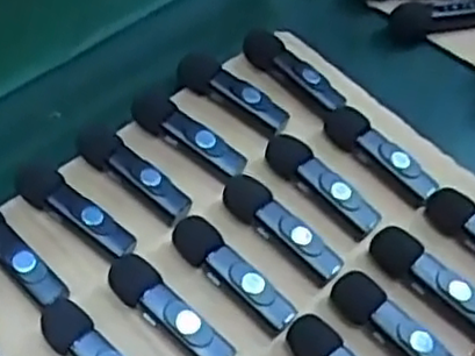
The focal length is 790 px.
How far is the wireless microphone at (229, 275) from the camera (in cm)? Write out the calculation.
Edge pixels: (178, 222), (286, 327)
True size parallel to the image plane ≈ 6.8 cm
Size in the image = √((286 − 178)² + (327 − 222)²) = 151 px
Depth = focal length × true size ÷ size in the image = 790 × 6.8 ÷ 151 = 35.6 cm
